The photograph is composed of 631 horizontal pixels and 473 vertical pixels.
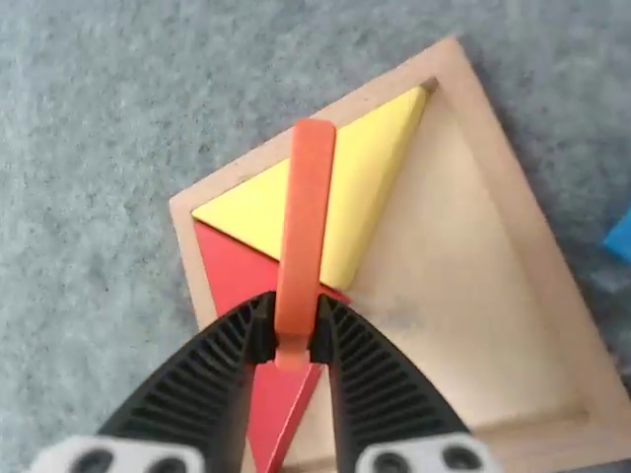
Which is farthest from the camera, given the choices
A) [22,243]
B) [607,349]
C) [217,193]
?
[22,243]

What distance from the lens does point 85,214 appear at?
218mm

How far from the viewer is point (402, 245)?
0.460 ft

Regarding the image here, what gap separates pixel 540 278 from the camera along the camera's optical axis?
0.121m

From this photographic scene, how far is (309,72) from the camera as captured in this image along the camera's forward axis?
16.5cm

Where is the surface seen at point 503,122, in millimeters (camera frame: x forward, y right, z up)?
(133, 57, 32)

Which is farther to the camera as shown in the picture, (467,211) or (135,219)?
(135,219)

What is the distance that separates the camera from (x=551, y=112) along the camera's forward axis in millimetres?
127

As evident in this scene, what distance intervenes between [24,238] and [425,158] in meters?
0.215

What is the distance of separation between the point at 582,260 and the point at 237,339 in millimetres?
93

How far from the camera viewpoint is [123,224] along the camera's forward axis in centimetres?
20.5

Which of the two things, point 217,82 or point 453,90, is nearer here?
point 453,90

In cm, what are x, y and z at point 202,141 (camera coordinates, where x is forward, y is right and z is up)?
(18.7, -4.5, 3.8)

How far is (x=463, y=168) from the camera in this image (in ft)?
0.436

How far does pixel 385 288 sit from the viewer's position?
14.2cm

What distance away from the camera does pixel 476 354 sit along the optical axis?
12.9 centimetres

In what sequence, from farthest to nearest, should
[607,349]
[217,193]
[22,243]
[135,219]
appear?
[22,243]
[135,219]
[217,193]
[607,349]

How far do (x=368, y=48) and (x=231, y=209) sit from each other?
7.4 cm

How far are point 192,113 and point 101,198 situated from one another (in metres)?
0.065

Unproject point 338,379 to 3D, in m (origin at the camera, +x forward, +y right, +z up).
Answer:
(0.093, 0.006, -0.031)

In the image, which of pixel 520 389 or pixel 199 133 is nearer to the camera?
pixel 520 389

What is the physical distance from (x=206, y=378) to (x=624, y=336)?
4.09 inches

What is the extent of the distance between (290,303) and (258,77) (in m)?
0.102
